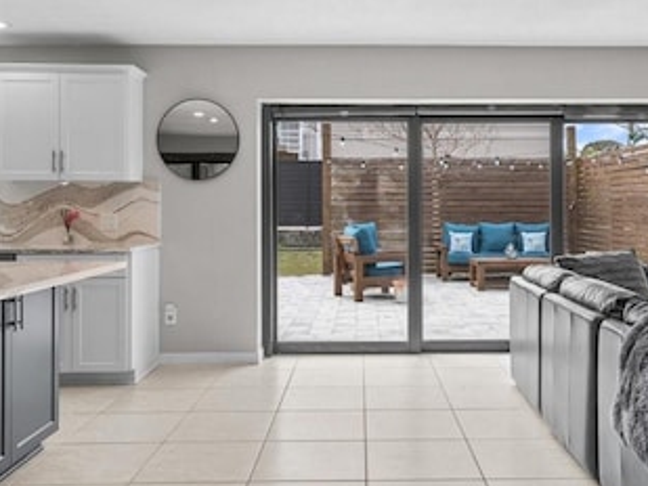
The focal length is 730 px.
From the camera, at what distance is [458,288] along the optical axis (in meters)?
5.65

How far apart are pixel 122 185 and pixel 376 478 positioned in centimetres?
314

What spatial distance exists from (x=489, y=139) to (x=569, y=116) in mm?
620

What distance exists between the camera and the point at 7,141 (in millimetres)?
4992

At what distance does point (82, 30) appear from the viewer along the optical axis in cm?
488

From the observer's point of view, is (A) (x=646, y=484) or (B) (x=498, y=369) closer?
(A) (x=646, y=484)

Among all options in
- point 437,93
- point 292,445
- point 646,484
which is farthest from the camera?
point 437,93

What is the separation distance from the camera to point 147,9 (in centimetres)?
432

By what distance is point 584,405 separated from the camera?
9.90ft

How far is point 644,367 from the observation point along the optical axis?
7.17 ft

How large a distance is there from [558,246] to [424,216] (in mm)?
1046

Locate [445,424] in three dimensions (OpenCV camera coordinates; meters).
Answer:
(0.64, 0.93, 3.82)

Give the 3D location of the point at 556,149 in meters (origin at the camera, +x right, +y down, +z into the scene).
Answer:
(1.78, -0.72, 5.47)

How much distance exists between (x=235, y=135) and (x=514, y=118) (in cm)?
210

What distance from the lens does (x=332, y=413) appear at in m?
4.06

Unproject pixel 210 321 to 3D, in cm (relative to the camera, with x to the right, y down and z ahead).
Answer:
(-81, 56, 539)

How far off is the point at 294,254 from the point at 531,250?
182cm

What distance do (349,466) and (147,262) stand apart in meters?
2.47

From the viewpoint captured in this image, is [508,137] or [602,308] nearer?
[602,308]

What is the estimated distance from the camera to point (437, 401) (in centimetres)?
427

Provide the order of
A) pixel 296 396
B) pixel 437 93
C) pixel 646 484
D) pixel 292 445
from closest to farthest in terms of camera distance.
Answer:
1. pixel 646 484
2. pixel 292 445
3. pixel 296 396
4. pixel 437 93

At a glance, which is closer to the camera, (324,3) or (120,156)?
(324,3)

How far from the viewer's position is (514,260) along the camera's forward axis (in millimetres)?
5590
